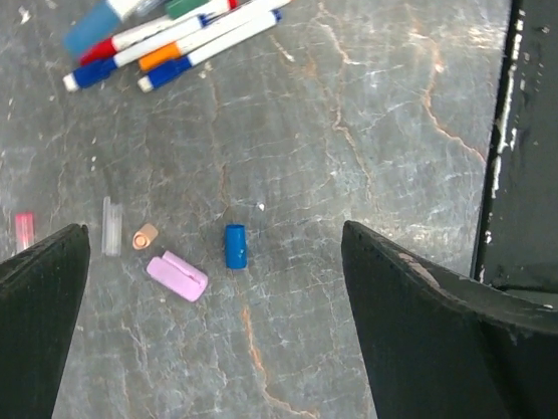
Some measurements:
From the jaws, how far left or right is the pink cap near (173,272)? 3.2 cm to the left.
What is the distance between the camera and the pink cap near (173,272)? Roughly 31.9 cm from the viewpoint.
